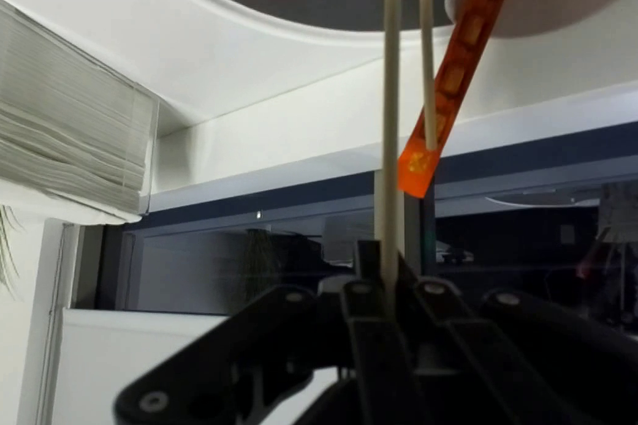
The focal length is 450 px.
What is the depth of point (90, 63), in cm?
55.2
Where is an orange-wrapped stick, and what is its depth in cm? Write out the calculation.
Position in the image: (449, 87)
Endpoints: (435, 88), (463, 99)
Size in the image = √((463 - 435)² + (99 - 88)²) = 30 px
True size ≈ 1.7 cm
Distance = focal length · true size / size in the image = 450 · 1.7 / 30 = 25.5 cm
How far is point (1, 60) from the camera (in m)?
0.456
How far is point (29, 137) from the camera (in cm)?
47.9
